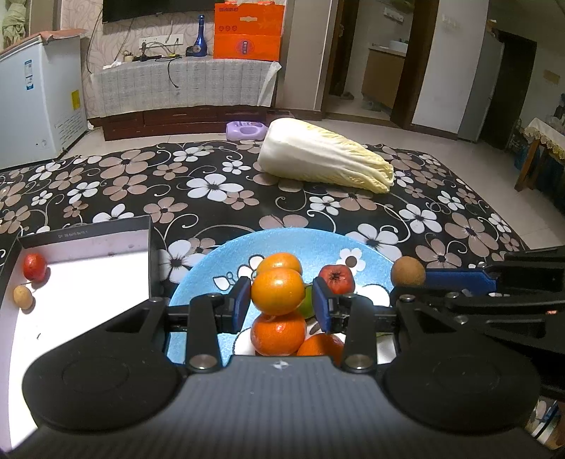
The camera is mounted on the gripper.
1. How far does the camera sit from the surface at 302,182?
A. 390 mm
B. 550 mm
A.
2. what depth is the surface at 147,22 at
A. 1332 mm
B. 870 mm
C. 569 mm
A.
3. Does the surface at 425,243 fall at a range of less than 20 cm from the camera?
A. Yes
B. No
B.
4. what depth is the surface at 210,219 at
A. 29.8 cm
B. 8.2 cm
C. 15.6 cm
A.
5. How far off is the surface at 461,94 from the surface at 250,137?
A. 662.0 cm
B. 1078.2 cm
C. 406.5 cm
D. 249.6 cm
D.
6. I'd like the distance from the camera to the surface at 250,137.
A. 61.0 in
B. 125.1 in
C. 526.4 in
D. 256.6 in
A.
